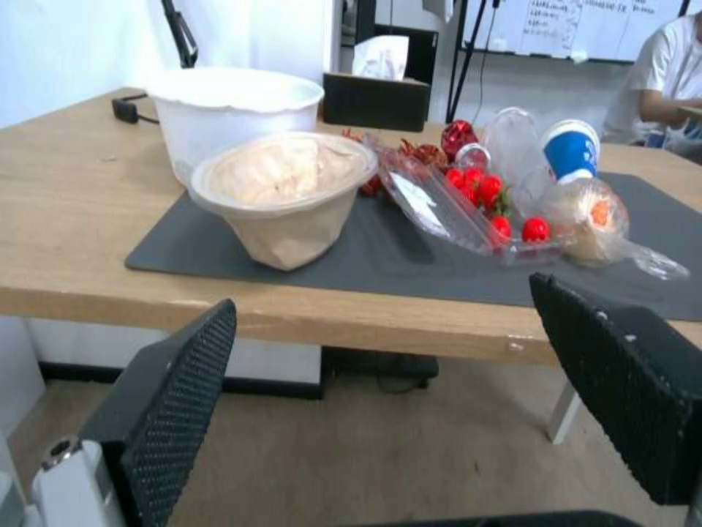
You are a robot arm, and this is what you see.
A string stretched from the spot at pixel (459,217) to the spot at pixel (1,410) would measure 125.7 centimetres.
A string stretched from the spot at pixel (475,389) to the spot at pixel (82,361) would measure 130.0 centimetres.
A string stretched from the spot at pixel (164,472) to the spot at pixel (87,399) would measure 129.6 centimetres.
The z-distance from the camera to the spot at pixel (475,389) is 126.2 centimetres.
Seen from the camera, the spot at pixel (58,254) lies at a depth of 31.0 centimetres.
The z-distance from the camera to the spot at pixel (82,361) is 110.6 centimetres.
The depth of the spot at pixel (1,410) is 95.8 centimetres.
